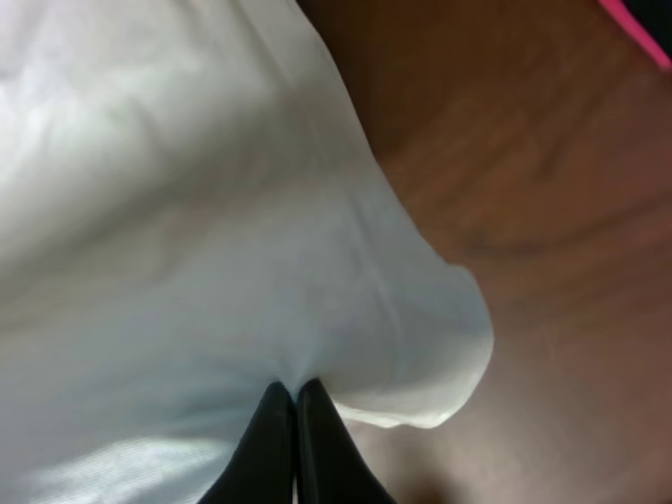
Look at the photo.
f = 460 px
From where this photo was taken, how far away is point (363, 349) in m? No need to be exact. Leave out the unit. 0.26
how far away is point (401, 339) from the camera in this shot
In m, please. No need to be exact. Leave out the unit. 0.26
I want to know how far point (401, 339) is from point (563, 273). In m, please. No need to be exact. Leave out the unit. 0.10
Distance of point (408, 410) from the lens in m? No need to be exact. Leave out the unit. 0.27
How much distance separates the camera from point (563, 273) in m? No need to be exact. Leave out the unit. 0.26
